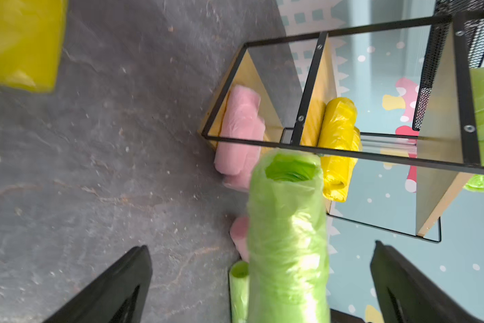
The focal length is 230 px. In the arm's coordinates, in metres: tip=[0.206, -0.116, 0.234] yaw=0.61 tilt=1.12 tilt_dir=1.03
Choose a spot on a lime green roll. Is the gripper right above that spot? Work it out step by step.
Lime green roll: at (239, 280)
Where the gripper would land: (32, 182)
Error right in the picture ~ 0.288 m
Error up in the picture ~ -0.266 m
Picture right, in the arm's axes = (cos(yaw), sin(yaw)) = (cos(0.61), sin(0.61)) = (0.820, 0.573)
Picture up, in the arm's axes = (-sin(yaw), cos(yaw)) = (-0.573, 0.820)
Move = error right * picture right + error up * picture up = 0.288 * (0.820, 0.573) + (-0.266) * (-0.573, 0.820) = (0.389, -0.053) m
Target = tip + move = (0.206, -0.116) + (0.389, -0.053) = (0.595, -0.169) m
Length of the move = sqrt(0.389**2 + (-0.053)**2) = 0.393 m
Lined up (within 0.02 m)? 0.393 >= 0.02, so no
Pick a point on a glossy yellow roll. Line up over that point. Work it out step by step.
Glossy yellow roll: at (5, 47)
Where the gripper would land: (32, 182)
Error right in the picture ~ -0.022 m
Error up in the picture ~ 0.098 m
Picture right, in the arm's axes = (cos(yaw), sin(yaw)) = (cos(0.61), sin(0.61)) = (0.820, 0.573)
Picture up, in the arm's axes = (-sin(yaw), cos(yaw)) = (-0.573, 0.820)
Move = error right * picture right + error up * picture up = -0.022 * (0.820, 0.573) + 0.098 * (-0.573, 0.820) = (-0.074, 0.068) m
Target = tip + move = (0.206, -0.116) + (-0.074, 0.068) = (0.132, -0.048) m
Length of the move = sqrt((-0.074)**2 + 0.068**2) = 0.100 m
Lined up to begin with (within 0.02 m)? 0.100 >= 0.02, so no
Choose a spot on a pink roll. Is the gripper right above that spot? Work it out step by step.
Pink roll: at (239, 120)
Where the gripper would land: (32, 182)
Error right in the picture ~ 0.250 m
Error up in the picture ~ 0.042 m
Picture right, in the arm's axes = (cos(yaw), sin(yaw)) = (cos(0.61), sin(0.61)) = (0.820, 0.573)
Picture up, in the arm's axes = (-sin(yaw), cos(yaw)) = (-0.573, 0.820)
Move = error right * picture right + error up * picture up = 0.250 * (0.820, 0.573) + 0.042 * (-0.573, 0.820) = (0.181, 0.178) m
Target = tip + move = (0.206, -0.116) + (0.181, 0.178) = (0.387, 0.062) m
Length of the move = sqrt(0.181**2 + 0.178**2) = 0.254 m
Lined up (within 0.02 m)? 0.254 >= 0.02, so no
